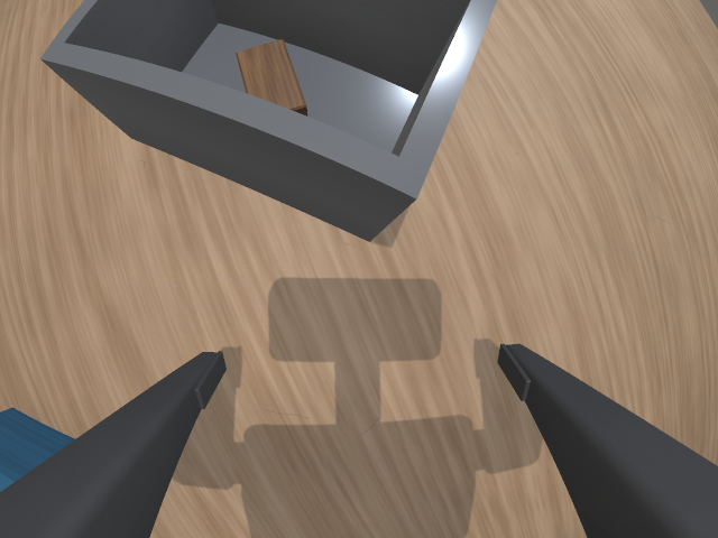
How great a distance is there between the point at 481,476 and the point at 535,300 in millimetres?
91

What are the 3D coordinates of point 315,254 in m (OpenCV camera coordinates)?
(-0.018, -0.006, 0.145)

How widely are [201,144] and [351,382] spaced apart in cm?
10.9

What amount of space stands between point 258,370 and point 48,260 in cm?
12.2

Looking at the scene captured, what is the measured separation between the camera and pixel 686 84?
0.617ft

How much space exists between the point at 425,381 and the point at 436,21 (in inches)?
5.64

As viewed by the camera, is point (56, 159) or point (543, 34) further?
point (543, 34)

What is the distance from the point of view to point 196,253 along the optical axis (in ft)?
0.458

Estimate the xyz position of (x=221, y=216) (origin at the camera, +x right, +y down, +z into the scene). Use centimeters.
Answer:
(-5.8, -2.2, 14.2)

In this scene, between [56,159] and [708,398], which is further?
[708,398]

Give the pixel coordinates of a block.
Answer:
(272,75)

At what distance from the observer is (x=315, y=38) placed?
136mm

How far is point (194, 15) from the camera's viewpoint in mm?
121

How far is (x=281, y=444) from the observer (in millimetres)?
139

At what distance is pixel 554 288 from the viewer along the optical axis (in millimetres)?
157

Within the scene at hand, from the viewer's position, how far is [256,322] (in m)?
0.141

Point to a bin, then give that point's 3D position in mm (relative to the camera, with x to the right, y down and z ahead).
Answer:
(261,140), at (-23, -31, 79)

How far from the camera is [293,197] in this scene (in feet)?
0.415
